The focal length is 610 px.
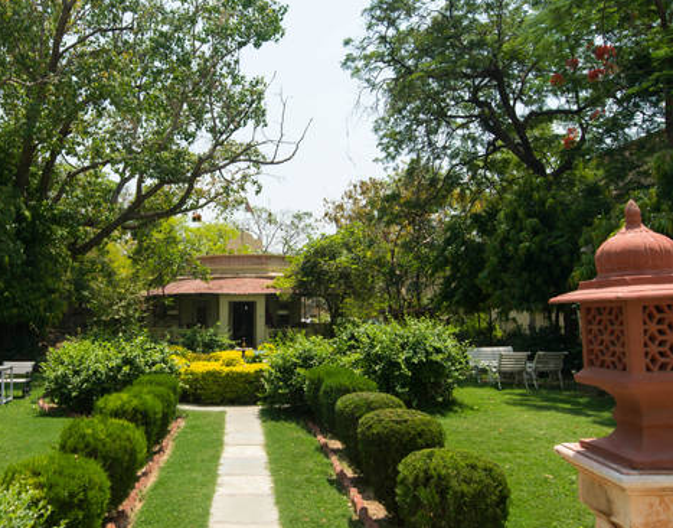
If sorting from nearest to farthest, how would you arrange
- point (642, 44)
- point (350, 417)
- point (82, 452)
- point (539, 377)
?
point (82, 452)
point (350, 417)
point (642, 44)
point (539, 377)

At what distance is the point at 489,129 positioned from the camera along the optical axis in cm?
2143

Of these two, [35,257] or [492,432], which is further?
[35,257]

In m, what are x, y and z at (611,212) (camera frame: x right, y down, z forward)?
(6.82, -1.29, 16.48)

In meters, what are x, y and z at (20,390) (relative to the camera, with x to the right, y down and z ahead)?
(-8.06, 3.22, 14.68)

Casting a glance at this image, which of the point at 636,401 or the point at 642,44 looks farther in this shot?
the point at 642,44

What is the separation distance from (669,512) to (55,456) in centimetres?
446

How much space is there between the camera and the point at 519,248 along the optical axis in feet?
59.5

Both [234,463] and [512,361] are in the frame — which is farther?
[512,361]

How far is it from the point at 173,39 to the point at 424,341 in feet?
41.7

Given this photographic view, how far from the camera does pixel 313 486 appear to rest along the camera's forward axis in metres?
7.91

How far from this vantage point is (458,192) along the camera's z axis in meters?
23.5

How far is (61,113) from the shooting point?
16.2 metres

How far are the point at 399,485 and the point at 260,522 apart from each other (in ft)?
6.83

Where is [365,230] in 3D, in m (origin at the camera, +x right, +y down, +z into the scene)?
(1.00, -1.32, 24.03)

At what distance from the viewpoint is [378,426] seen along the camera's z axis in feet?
21.4

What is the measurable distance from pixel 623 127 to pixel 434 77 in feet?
18.6

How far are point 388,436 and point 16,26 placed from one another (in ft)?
51.2

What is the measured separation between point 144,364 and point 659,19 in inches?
558

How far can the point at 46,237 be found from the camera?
58.2ft

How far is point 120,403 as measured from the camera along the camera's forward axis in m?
8.05

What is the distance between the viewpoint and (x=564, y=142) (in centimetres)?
2142

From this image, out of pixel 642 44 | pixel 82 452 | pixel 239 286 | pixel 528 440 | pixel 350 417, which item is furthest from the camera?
pixel 239 286
